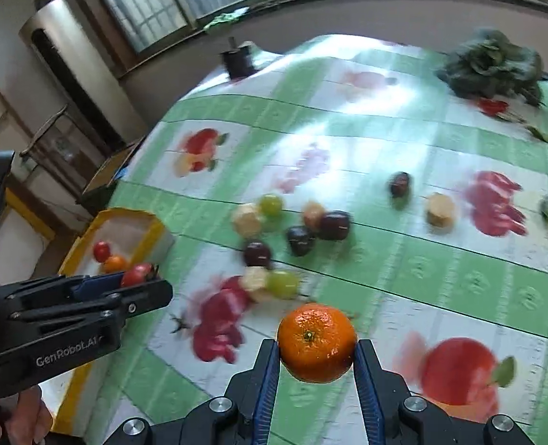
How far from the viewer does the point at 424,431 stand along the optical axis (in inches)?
2.03

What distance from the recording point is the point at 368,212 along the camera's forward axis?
0.272 metres

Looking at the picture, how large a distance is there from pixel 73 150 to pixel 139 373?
1.834 metres

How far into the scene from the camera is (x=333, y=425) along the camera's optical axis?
16.4 cm

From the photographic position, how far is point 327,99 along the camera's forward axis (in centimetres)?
42.7

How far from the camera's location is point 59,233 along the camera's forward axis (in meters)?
1.752

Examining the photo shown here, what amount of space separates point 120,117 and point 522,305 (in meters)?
2.180

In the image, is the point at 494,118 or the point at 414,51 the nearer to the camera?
the point at 494,118

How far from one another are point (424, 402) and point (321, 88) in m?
0.464

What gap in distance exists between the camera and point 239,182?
1.257ft

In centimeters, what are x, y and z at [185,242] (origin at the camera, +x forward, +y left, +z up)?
(35.1, 10.9, -2.1)

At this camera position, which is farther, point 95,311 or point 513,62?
point 513,62

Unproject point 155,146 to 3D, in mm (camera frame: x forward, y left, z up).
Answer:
(495, 215, 144)

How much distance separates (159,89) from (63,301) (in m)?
1.933

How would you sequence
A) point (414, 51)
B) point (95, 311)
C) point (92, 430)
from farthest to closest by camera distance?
point (414, 51) → point (92, 430) → point (95, 311)

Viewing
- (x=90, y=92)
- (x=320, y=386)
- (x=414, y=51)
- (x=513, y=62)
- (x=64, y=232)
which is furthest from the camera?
(x=64, y=232)

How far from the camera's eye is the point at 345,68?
450 millimetres

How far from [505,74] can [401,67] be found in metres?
0.185

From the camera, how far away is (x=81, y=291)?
0.170m

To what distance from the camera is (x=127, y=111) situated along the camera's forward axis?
1787 mm

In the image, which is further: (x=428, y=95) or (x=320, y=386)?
(x=428, y=95)

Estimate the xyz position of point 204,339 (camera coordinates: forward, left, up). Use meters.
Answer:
(0.250, 0.066, -0.105)

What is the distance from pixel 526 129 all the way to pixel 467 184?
0.545ft
